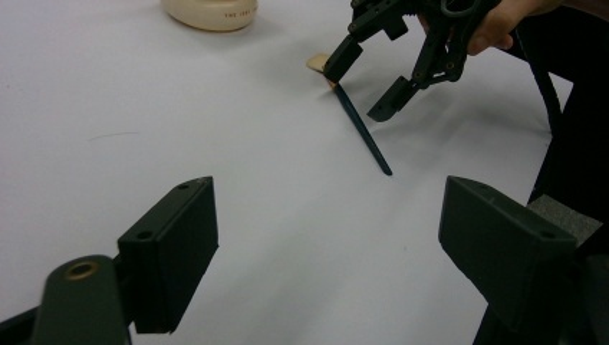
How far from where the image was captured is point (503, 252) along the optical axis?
0.07m

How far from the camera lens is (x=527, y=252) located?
6.6cm

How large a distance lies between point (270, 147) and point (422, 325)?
149mm

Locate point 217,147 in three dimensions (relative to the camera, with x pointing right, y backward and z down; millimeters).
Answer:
(-60, -219, -17)

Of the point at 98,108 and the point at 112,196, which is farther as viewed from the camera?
the point at 98,108

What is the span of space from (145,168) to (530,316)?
19.7 centimetres

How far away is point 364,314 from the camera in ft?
0.54

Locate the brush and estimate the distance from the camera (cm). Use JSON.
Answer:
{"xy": [362, 130], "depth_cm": 26.0}

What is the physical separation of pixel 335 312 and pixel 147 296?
0.12 metres

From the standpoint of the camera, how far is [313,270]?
0.17 m

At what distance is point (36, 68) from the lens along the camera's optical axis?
231 mm

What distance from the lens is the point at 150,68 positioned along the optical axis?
26.0 centimetres

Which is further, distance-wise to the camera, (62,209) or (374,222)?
(374,222)

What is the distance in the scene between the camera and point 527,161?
0.961ft

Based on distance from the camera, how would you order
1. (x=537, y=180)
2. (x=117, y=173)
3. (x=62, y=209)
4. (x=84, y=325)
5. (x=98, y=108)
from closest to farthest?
(x=84, y=325) → (x=62, y=209) → (x=117, y=173) → (x=98, y=108) → (x=537, y=180)

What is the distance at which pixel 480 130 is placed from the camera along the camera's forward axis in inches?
12.24

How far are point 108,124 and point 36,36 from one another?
126mm

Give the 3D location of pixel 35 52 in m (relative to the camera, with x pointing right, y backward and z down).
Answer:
(-0.209, -0.241, -0.093)
